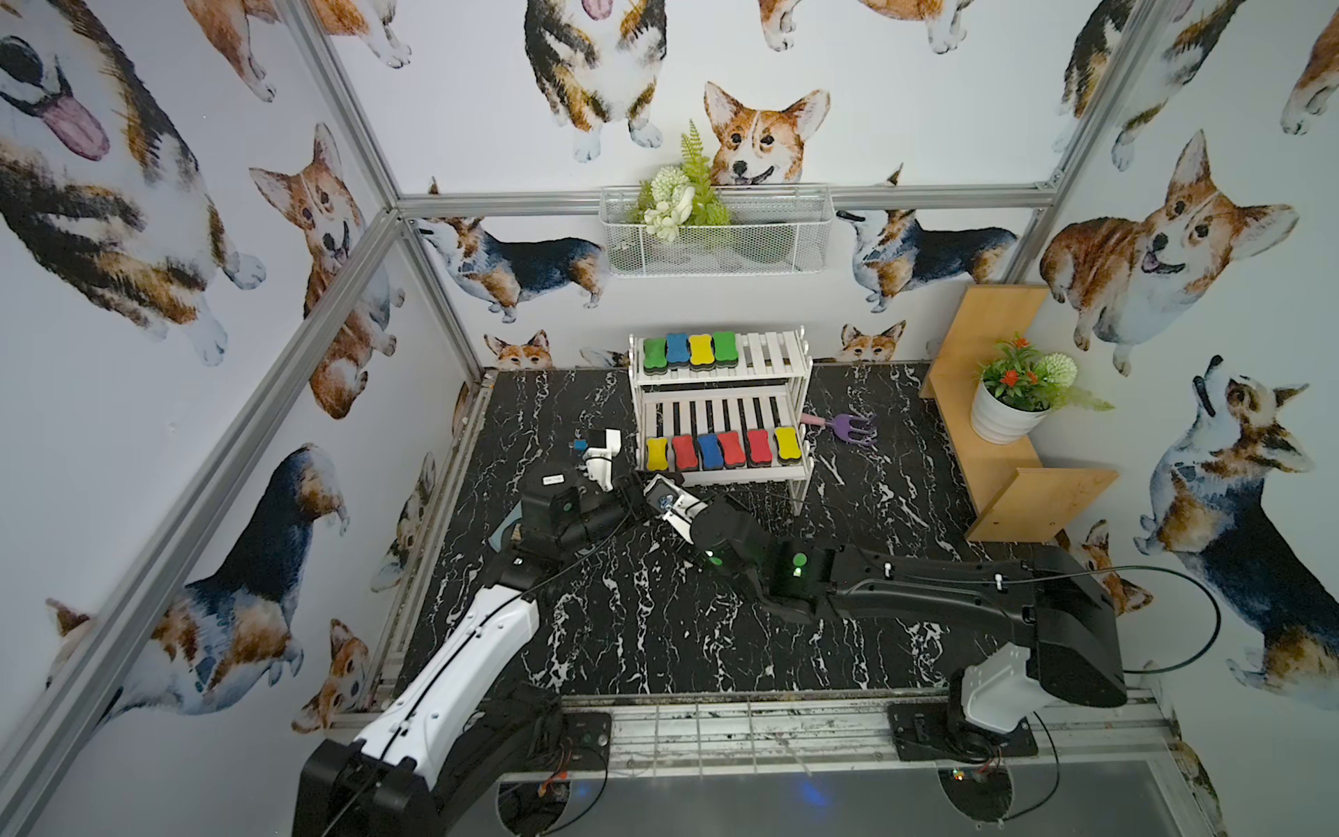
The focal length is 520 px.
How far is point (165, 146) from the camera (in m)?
0.540
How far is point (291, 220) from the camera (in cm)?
71.4
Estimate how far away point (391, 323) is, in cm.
93.0
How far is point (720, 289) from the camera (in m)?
1.122
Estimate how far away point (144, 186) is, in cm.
51.8
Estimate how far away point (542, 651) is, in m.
0.837
